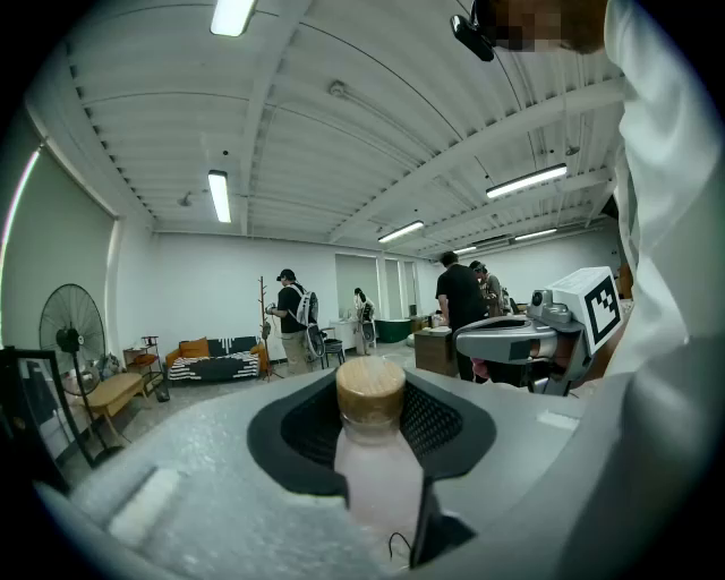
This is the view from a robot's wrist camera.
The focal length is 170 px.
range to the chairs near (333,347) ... 3.01 m.
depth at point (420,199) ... 2.67 m.
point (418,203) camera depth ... 2.81 m.
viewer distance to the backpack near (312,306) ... 2.19 m.
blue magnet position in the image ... Can't see any blue magnet.
